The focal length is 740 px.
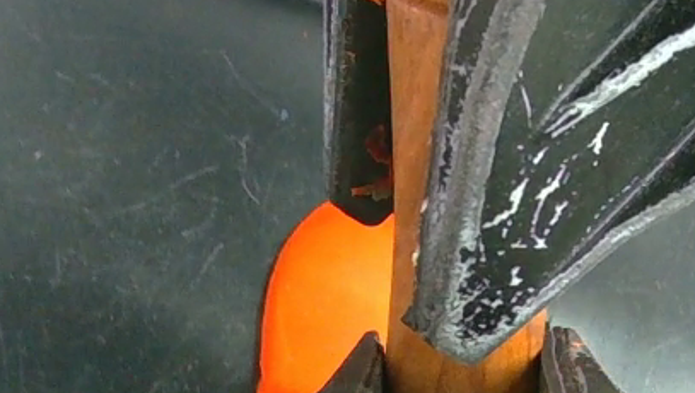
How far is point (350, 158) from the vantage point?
124 millimetres

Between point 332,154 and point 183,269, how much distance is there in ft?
0.300

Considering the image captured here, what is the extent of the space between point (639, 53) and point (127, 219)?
0.153 metres

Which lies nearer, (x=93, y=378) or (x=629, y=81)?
(x=629, y=81)

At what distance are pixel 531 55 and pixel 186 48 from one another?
157 millimetres

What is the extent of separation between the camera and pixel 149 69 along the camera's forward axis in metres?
0.217

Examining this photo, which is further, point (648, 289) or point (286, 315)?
point (648, 289)

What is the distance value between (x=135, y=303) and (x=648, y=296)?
0.527 ft

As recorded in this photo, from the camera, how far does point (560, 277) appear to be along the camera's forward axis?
0.327 ft

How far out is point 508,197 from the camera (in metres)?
0.091

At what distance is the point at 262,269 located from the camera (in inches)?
8.18

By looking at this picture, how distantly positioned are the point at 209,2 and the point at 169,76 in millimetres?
27

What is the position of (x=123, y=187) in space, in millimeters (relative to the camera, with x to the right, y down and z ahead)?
(-57, -2, 205)

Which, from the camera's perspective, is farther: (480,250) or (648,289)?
(648,289)

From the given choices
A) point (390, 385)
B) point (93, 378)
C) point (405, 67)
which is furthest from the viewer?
point (93, 378)

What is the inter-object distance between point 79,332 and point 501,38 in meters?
0.150

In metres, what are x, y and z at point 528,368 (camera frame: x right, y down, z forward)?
(0.031, 0.029, 0.122)

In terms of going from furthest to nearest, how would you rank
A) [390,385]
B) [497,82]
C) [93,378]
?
[93,378] → [390,385] → [497,82]

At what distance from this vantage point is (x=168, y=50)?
0.220 m

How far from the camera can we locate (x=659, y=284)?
9.51 inches

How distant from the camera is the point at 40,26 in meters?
0.213

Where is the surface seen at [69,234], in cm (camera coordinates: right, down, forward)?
(-6.8, 1.0, 19.8)

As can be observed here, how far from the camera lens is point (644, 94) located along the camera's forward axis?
0.294ft
